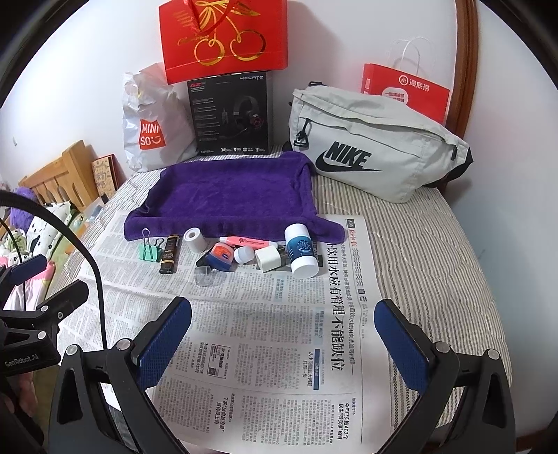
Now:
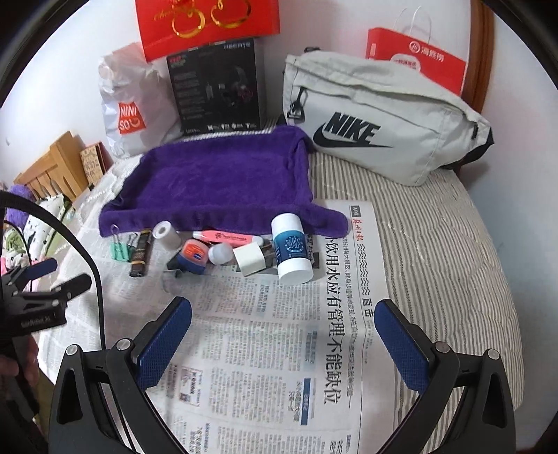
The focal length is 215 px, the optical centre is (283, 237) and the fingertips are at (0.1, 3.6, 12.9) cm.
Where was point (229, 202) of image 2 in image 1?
[246, 215]
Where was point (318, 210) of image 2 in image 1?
[322, 222]
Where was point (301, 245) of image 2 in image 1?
[310, 247]
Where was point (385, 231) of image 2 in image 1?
[375, 239]
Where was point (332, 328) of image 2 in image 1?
[335, 308]
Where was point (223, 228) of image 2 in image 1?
[244, 235]
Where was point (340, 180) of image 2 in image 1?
[337, 198]
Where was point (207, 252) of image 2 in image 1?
[233, 253]
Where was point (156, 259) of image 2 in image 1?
[184, 259]
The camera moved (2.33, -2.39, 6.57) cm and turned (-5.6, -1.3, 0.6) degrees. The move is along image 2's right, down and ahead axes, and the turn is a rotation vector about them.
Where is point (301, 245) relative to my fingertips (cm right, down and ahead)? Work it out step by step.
Match in image 1: (310, 247)
Lens distortion: small
With the camera's turn undone = (310, 247) rotated by (5.6, 1.3, -0.6) degrees = (315, 226)
Disparity in y = 226 − 245 = -19 px
Pixels from centre = 226 − 237 = -11 px
Depth = (focal length × move down − pixels from centre × move ahead) / disparity = (215 × (-2.39) − (-11) × 6.57) / (-19) = (-513.85 − (-72.27)) / (-19) = -441.58 / (-19) = 23.2 cm
Right of the camera = (x − centre x) × depth / focal length = (301 − 283) × 23.2 / 215 = 1.9 cm
Down from the camera = (y − centre y) × depth / focal length = (245 − 237) × 23.2 / 215 = 0.9 cm
From the fingertips = (right, down, depth) − fingertips = (1.9, 0.9, 23.2) − (0.1, 3.6, 12.9) = (1.8, -2.7, 10.3) cm
Is that point where the fingertips would close? no
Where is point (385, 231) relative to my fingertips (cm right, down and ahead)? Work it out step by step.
Match in image 1: (375, 239)
Lens distortion: too large to triangulate
Estimated depth ≈ 27.3 cm
Right of the camera ≈ 14.0 cm
Down from the camera ≈ -0.9 cm
From the fingertips = (right, down, depth) − fingertips = (14.0, -0.9, 27.3) − (0.1, 3.6, 12.9) = (13.9, -4.5, 14.4) cm
Is that point where the fingertips would close? no
